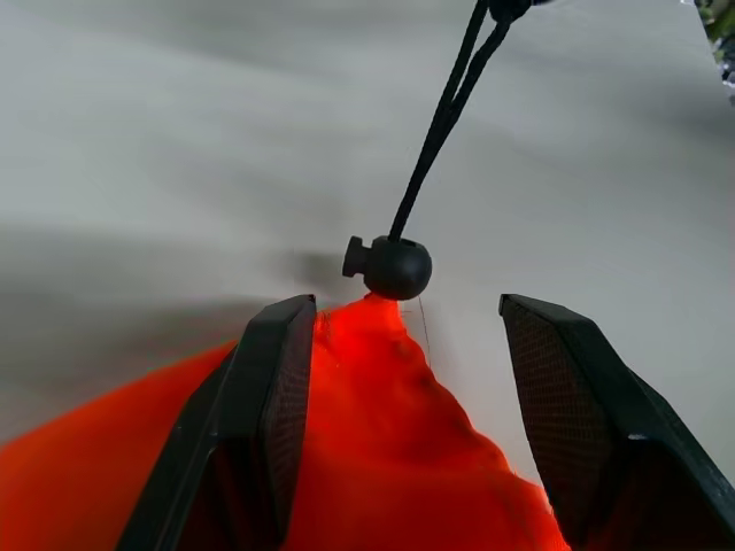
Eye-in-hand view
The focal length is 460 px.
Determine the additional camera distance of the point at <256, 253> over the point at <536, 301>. 0.036 m
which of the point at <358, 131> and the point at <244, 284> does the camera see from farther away the point at <358, 131>
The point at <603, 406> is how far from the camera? 0.062 m
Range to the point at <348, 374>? 0.111 m
